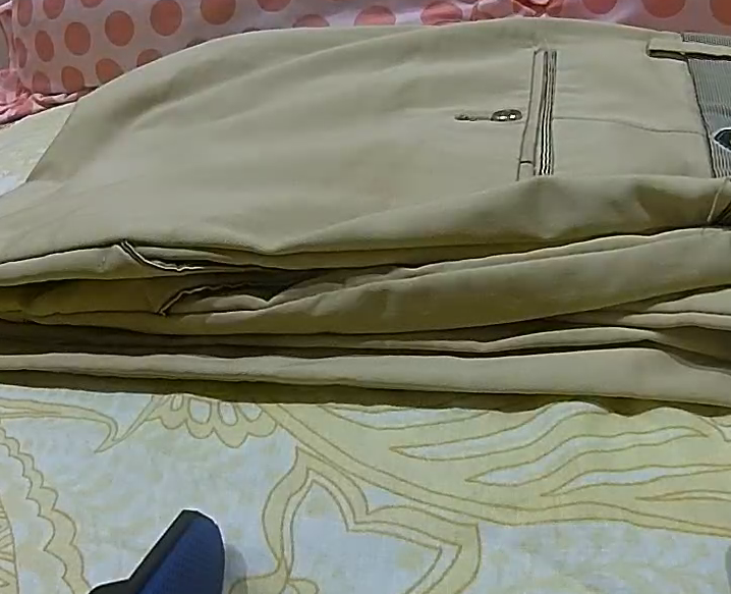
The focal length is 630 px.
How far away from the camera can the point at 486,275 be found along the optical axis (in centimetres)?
14.8

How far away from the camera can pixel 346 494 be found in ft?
0.437

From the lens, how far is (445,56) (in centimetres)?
29.0

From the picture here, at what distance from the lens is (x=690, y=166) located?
20.7cm

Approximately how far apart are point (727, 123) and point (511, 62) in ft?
0.344

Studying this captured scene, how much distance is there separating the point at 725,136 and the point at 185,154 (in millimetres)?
221

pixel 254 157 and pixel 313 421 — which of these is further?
pixel 254 157

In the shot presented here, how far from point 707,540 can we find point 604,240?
0.076 m

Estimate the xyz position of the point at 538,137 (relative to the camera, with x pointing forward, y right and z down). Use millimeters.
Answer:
(223, 62, -60)

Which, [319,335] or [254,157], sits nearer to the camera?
[319,335]

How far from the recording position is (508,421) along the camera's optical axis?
143 millimetres

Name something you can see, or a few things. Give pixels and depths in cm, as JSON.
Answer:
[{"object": "pants", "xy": [366, 245], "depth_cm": 15.5}]

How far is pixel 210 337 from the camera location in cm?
16.9

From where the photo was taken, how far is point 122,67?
45.8 cm

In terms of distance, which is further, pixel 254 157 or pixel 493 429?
pixel 254 157

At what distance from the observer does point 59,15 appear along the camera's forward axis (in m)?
0.444

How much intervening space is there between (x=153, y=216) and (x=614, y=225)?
5.01 inches

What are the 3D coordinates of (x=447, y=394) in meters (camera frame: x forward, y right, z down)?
(0.153, 0.020, 0.024)
